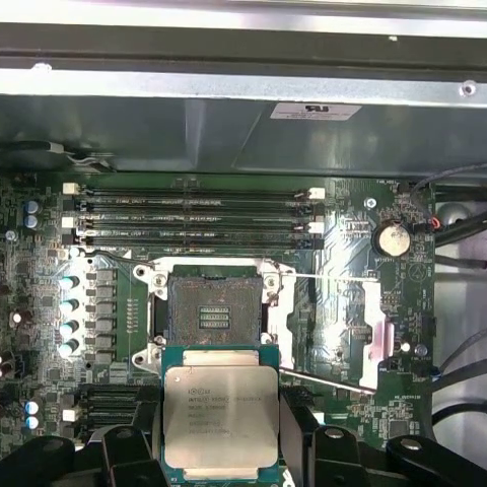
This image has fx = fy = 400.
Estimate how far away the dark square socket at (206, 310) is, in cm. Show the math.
Actual size ≈ 5.8 cm
Opposite edges: (169, 310), (261, 310)
Apparent size = 261 − 169 = 92 px
Distance from the camera = focal length × actual size ÷ apparent size = 400 × 5.8 ÷ 92 = 25.2 cm
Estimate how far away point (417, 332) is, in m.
0.261
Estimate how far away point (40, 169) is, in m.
0.255
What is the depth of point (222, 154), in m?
0.216
